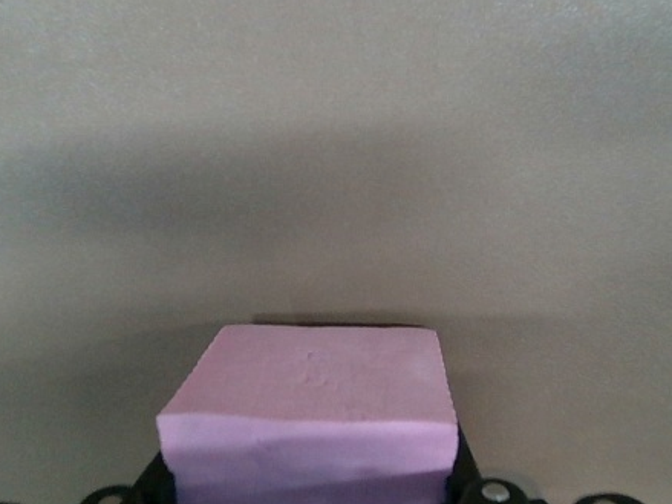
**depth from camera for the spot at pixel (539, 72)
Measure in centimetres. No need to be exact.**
approximately 15 cm

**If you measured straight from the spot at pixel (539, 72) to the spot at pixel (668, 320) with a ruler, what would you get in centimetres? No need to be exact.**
approximately 8 cm

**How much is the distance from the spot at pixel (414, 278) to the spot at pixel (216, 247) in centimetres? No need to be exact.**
approximately 6 cm

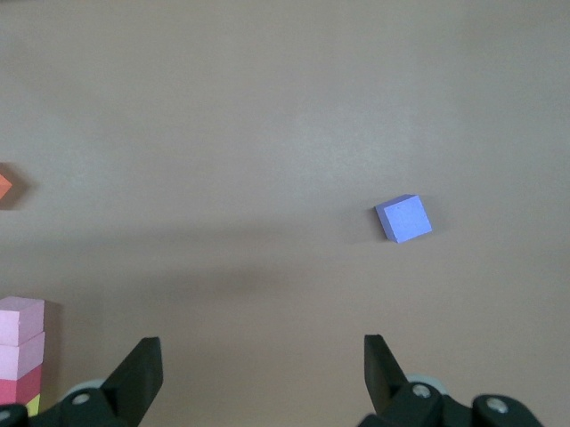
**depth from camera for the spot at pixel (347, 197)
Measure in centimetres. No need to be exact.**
approximately 59 cm

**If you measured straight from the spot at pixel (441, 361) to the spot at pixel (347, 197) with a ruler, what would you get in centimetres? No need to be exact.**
approximately 34 cm

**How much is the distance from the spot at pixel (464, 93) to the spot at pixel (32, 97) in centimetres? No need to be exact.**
approximately 74 cm

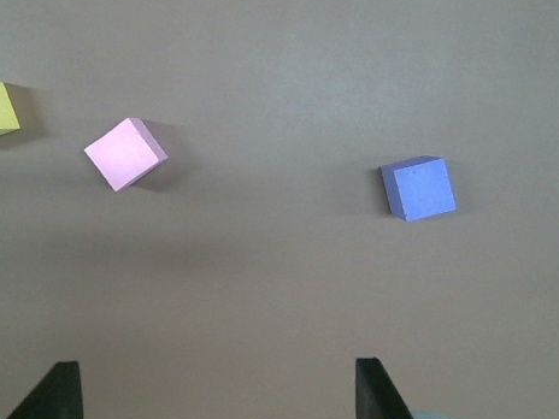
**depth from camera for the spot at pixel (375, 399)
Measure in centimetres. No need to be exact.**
approximately 13 cm

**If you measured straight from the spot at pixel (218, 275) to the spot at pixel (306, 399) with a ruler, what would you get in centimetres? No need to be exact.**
approximately 21 cm

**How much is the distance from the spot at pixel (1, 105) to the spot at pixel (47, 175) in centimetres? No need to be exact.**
approximately 10 cm

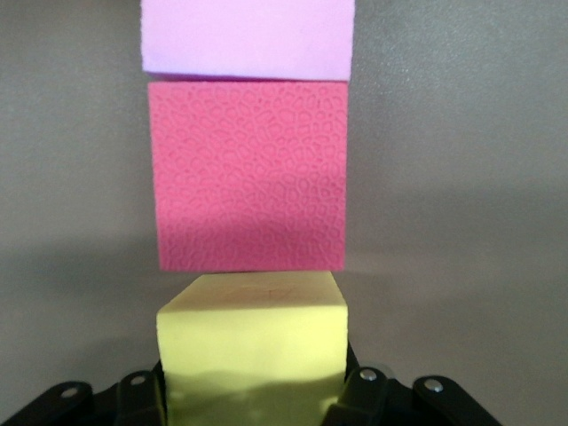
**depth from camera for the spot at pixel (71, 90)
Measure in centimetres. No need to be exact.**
approximately 15 cm

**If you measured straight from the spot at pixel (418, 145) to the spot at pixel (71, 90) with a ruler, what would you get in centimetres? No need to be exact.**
approximately 16 cm

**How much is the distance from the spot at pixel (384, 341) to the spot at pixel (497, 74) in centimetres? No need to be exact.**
approximately 14 cm

